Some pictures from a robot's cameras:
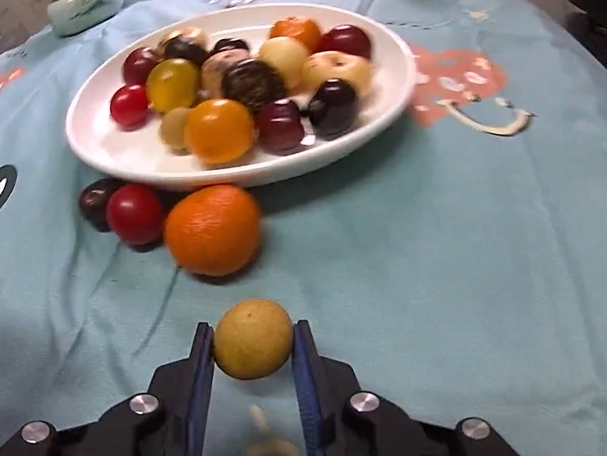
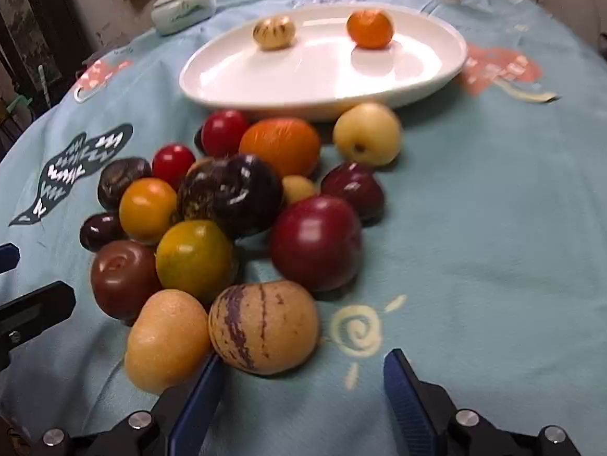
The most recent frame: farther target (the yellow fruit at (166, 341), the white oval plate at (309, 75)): the white oval plate
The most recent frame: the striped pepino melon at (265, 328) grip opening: 4 centimetres
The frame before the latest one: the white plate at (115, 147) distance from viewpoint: 24 centimetres
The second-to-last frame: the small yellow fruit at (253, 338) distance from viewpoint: 11 centimetres
